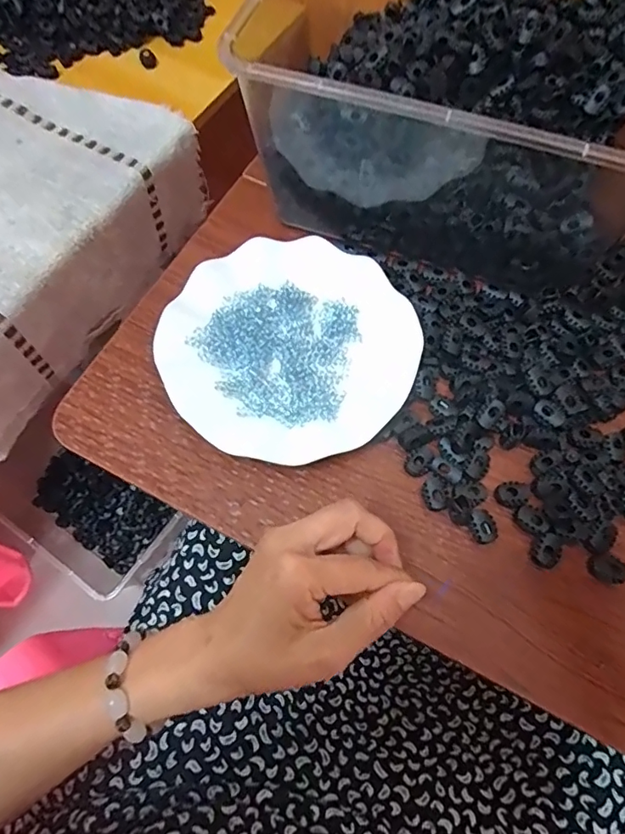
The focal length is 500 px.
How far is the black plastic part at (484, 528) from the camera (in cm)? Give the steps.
Opposite edges: (482, 508), (482, 544)
True size ≈ 2.4 cm
Size in pixels = 544 − 508 = 36 px
Depth = focal length × true size ÷ size in pixels = 500 × 2.4 ÷ 36 = 33.3 cm
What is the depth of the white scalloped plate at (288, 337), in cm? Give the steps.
Opposite edges: (153, 351), (422, 351)
True size ≈ 20.4 cm
Size in pixels = 422 − 153 = 269 px
Depth = focal length × true size ÷ size in pixels = 500 × 20.4 ÷ 269 = 37.9 cm
